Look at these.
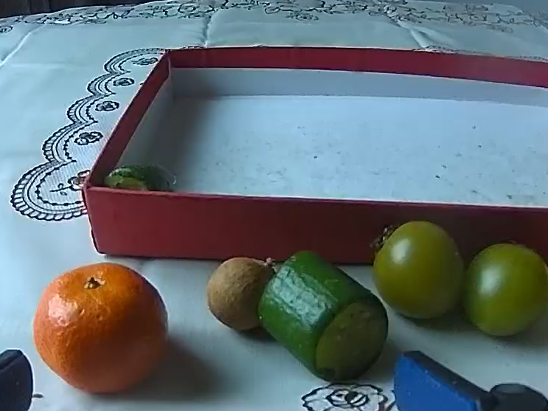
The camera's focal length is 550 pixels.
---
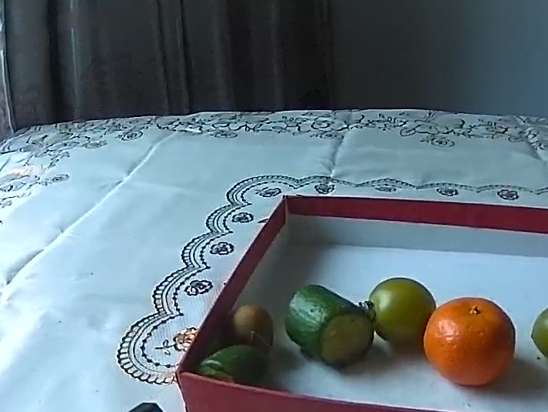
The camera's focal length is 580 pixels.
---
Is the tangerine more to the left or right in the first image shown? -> Left.
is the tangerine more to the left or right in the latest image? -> Right.
